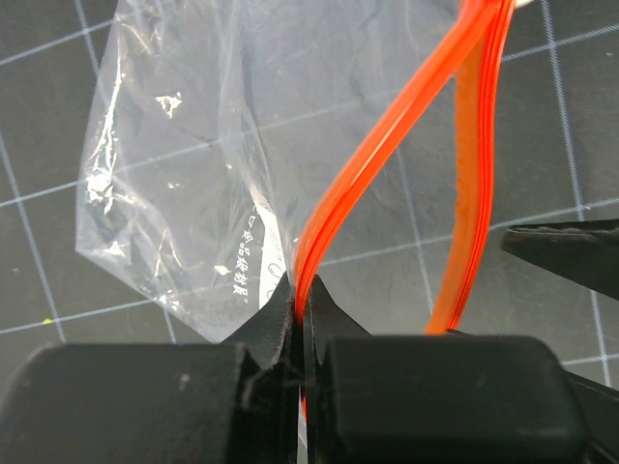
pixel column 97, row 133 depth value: 0.298m.
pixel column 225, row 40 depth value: 0.272m.
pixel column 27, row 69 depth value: 0.300m.
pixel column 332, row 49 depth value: 0.263m.
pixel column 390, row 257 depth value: 0.277m.
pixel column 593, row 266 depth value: 0.141m.
